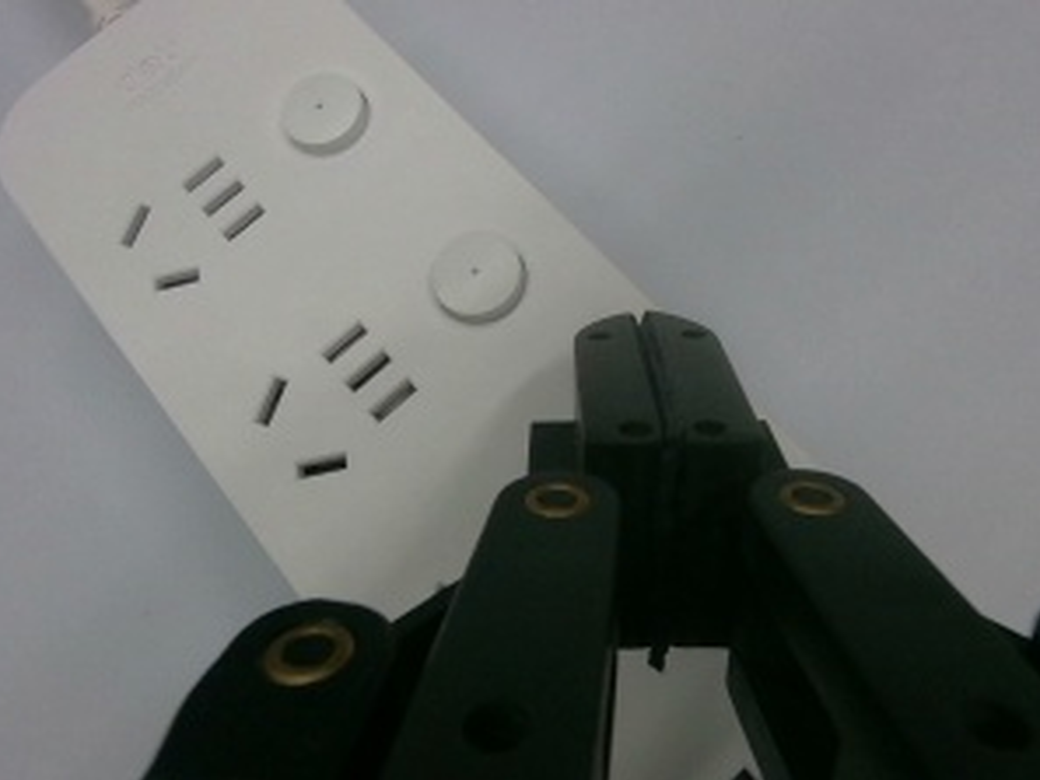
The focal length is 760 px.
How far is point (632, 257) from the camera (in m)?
0.15
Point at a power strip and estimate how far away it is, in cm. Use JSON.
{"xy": [337, 281], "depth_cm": 12.1}
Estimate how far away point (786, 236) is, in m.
0.15
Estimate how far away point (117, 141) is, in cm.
13.2
